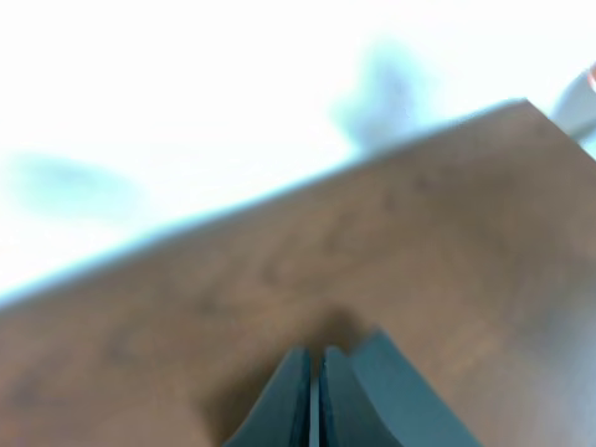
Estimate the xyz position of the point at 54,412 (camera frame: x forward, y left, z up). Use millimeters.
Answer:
(409, 245, -190)

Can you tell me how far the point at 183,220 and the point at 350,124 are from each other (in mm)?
287

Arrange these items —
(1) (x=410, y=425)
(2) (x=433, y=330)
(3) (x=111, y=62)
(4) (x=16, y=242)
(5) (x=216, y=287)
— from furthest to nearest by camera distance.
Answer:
(2) (x=433, y=330) → (5) (x=216, y=287) → (4) (x=16, y=242) → (1) (x=410, y=425) → (3) (x=111, y=62)

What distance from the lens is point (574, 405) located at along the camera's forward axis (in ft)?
1.755

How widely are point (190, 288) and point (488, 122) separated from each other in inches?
28.03

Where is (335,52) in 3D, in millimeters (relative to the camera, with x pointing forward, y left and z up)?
(486, -46, 206)

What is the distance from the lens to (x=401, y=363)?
428 mm

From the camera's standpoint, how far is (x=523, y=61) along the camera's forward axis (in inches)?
31.92

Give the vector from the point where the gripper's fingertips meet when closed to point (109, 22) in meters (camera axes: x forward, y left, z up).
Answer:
(0.222, 0.149, 0.190)

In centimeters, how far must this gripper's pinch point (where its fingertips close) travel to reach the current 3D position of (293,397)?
2.7

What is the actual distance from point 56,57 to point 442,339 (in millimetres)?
534

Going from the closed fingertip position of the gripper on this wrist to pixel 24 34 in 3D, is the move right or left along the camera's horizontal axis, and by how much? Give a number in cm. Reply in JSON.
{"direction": "left", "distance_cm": 19.7}

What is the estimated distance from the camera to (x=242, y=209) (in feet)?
1.946

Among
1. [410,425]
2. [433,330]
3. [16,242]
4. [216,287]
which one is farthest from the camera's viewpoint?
[433,330]

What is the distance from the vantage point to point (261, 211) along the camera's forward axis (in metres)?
0.597

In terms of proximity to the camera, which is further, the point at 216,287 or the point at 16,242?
the point at 216,287

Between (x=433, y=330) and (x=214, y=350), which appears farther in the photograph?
(x=433, y=330)

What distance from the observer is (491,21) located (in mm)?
632

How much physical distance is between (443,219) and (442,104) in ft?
0.750

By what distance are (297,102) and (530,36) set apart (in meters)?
0.550

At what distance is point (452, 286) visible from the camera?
1.970 ft

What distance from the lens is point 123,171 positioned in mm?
435

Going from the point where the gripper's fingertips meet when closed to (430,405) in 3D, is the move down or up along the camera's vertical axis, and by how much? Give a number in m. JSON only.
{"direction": "down", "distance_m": 0.155}

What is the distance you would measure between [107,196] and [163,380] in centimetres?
21.1

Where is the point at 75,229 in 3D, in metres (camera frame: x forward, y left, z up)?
(0.454, 0.247, -0.006)

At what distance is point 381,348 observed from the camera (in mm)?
432
